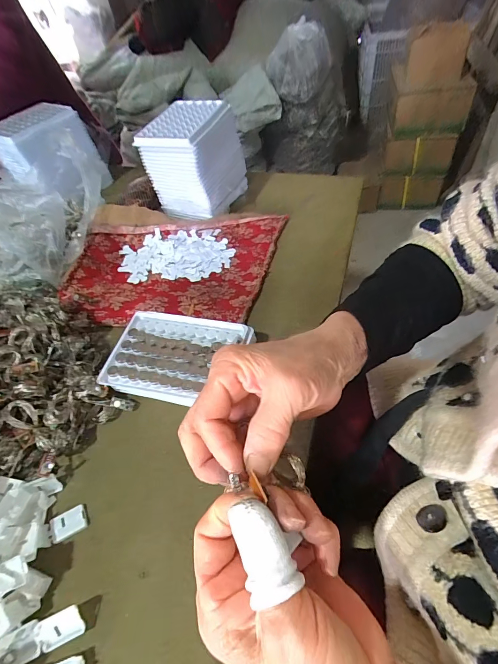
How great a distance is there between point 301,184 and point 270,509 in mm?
540

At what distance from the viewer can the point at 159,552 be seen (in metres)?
0.263

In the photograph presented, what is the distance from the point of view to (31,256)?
419mm

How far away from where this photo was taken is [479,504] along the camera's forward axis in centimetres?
20.7

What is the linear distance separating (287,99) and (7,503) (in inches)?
64.79

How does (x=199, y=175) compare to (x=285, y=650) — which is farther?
(x=199, y=175)

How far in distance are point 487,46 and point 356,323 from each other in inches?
89.21

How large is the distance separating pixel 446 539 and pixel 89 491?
28.9 centimetres

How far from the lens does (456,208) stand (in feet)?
0.968

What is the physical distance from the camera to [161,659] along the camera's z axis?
8.85 inches

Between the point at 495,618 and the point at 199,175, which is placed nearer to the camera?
the point at 495,618

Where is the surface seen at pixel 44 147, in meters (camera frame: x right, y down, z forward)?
(-0.302, -0.273, 0.504)

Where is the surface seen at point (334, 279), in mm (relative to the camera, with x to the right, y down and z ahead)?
(109, -67, 435)

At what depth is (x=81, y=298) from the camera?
0.435 metres

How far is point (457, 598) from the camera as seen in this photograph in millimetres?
224

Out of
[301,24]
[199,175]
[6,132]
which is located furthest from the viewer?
[301,24]

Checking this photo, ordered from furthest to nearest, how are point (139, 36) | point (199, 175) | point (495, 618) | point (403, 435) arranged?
1. point (139, 36)
2. point (199, 175)
3. point (403, 435)
4. point (495, 618)

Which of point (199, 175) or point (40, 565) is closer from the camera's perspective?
point (40, 565)

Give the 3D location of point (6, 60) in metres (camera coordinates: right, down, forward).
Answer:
(-0.508, -0.569, 0.713)

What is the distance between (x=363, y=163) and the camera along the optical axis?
1.937 metres

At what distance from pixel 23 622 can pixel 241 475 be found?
19.9 cm

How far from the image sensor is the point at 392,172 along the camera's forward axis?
1.601 metres

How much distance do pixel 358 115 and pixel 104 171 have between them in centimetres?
232.0
